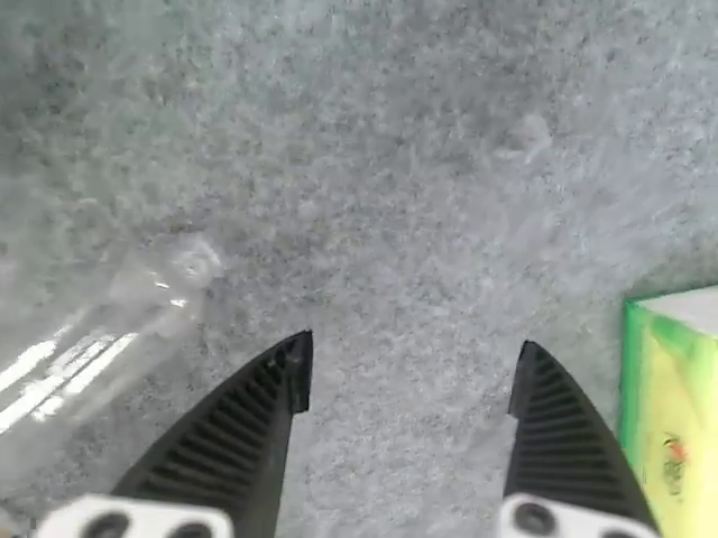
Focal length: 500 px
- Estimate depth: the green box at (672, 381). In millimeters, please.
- Somewhere near 238 millimeters.
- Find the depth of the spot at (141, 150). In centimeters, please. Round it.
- Looks like 21 centimeters.
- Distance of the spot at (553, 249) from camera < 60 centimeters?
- Yes.
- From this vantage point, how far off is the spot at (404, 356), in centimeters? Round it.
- Close to 25 centimeters.
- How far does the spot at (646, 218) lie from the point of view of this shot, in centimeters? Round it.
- 26 centimeters, roughly.
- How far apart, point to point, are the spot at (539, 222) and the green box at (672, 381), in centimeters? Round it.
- Roughly 10 centimeters in a straight line.
